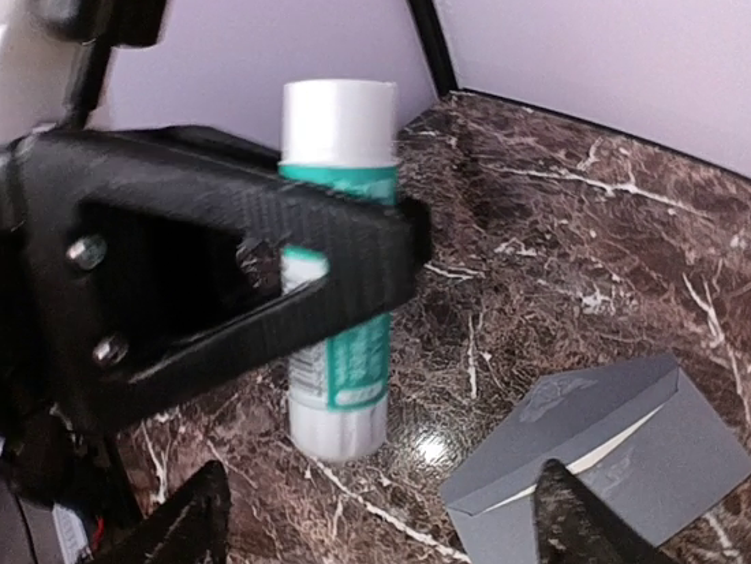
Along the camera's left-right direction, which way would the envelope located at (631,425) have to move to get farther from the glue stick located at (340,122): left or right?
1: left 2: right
2
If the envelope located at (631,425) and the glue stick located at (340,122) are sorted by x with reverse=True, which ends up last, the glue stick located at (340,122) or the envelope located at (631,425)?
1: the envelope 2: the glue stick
2
